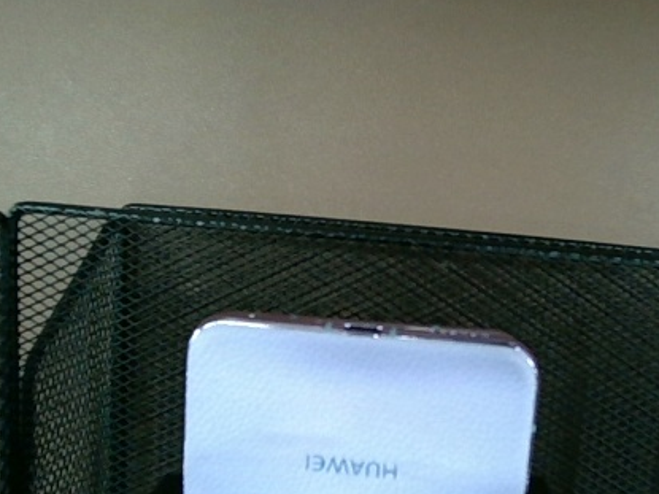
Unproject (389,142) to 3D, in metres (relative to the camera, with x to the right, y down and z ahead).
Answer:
(0.024, -0.040, 0.237)

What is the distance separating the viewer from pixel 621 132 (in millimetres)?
228

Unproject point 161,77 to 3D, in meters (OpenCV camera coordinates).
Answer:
(-0.063, -0.065, 0.245)

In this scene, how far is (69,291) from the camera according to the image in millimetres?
211

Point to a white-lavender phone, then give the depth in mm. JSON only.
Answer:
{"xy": [361, 429], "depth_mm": 126}

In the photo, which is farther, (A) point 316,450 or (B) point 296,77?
(B) point 296,77

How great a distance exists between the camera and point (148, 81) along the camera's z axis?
0.806ft

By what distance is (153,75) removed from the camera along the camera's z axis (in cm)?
24.5

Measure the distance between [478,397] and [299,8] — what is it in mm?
173

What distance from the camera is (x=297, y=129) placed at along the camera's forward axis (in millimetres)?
241

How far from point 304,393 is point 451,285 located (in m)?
0.122

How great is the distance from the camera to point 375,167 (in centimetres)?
23.8

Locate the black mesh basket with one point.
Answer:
(412, 235)

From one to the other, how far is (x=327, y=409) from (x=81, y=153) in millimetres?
170

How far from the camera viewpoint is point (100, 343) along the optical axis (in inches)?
9.40

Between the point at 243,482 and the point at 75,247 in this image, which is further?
the point at 75,247

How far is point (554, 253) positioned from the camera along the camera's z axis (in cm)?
22.4

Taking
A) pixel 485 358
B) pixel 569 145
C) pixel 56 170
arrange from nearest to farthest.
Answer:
pixel 485 358 → pixel 569 145 → pixel 56 170

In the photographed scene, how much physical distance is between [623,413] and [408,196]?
12.3 cm
